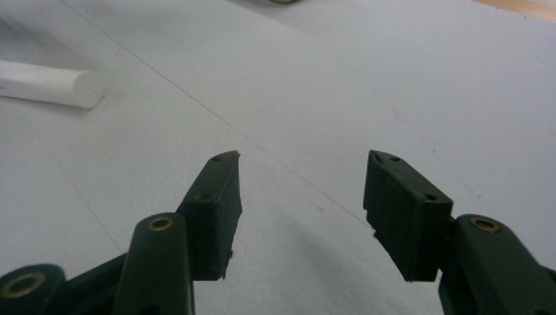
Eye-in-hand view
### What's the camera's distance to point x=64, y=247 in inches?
5.4 inches

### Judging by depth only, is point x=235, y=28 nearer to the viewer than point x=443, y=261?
No

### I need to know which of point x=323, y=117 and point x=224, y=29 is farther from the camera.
Point x=224, y=29

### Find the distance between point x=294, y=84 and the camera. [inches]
8.5 inches

